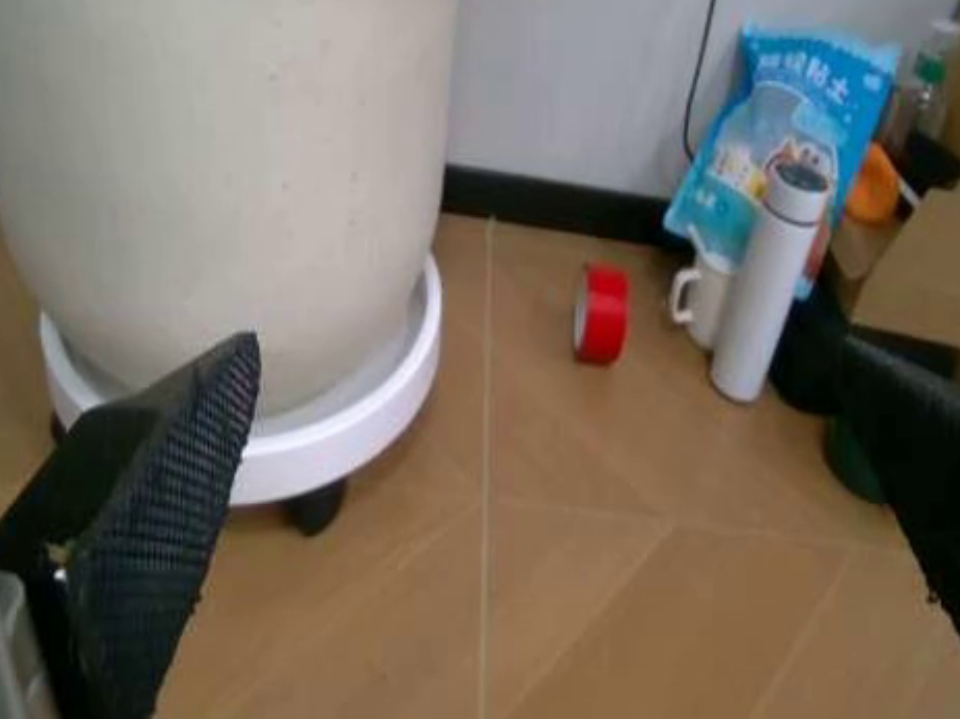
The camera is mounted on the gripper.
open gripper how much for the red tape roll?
62 millimetres
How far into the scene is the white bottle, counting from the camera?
786 millimetres
